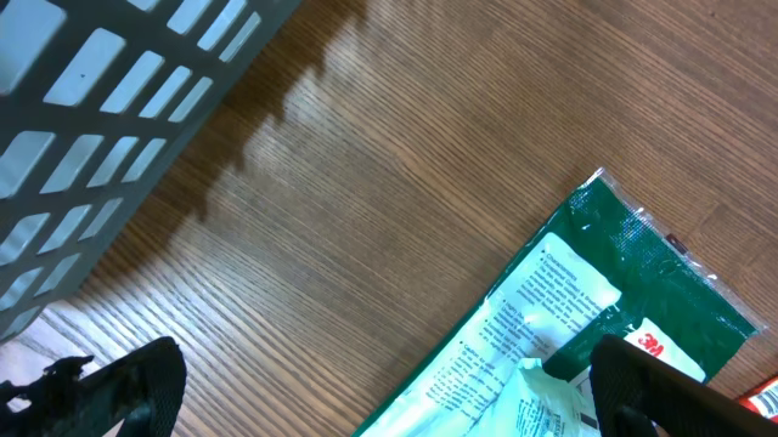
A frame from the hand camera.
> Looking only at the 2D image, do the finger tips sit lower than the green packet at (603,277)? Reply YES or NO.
YES.
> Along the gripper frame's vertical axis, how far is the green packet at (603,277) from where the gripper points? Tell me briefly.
Move the gripper 5.5 cm down.
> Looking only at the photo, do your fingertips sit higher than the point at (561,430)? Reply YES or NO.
YES.
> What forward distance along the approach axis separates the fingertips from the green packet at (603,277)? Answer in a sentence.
The axial distance from the jaws to the green packet at (603,277) is 11.4 cm.
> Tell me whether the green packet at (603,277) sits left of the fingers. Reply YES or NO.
NO
